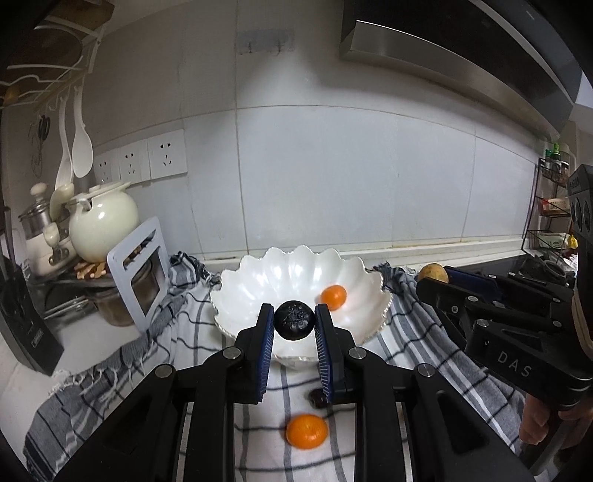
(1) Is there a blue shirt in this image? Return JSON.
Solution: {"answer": false}
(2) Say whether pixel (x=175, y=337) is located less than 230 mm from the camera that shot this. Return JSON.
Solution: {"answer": false}
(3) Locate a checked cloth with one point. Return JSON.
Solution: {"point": [123, 370]}
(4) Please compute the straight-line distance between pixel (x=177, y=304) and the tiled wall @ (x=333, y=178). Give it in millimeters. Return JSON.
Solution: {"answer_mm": 395}
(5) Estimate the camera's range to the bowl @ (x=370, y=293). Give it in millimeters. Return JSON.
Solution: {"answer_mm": 380}
